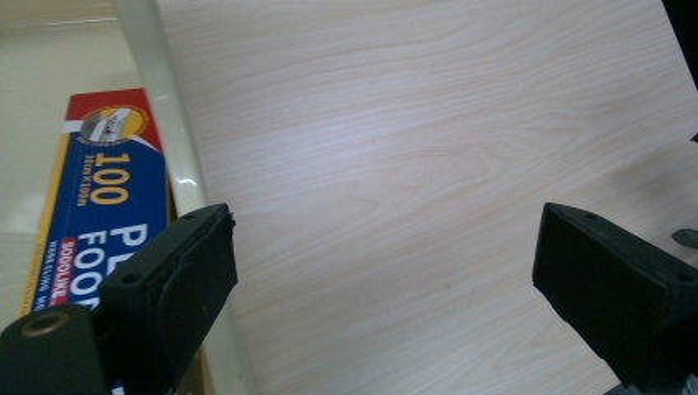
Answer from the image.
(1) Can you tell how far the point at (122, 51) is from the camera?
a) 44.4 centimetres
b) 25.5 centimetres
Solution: b)
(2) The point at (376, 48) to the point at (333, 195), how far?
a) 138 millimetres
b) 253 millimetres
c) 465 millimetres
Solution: a)
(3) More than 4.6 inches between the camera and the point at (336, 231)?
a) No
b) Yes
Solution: b)
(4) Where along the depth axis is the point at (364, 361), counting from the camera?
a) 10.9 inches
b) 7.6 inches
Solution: a)
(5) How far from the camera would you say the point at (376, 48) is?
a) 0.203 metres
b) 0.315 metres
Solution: b)
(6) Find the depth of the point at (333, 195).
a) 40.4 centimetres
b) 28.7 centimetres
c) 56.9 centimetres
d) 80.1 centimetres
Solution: b)
